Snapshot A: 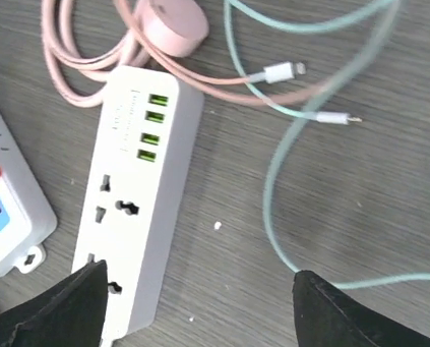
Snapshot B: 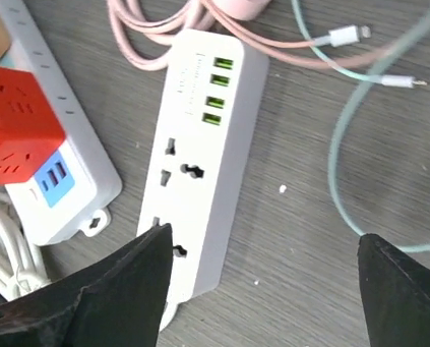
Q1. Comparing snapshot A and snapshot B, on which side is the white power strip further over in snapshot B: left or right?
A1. Right

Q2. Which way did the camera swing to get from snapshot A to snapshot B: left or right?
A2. Left

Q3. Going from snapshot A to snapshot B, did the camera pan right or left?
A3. Left

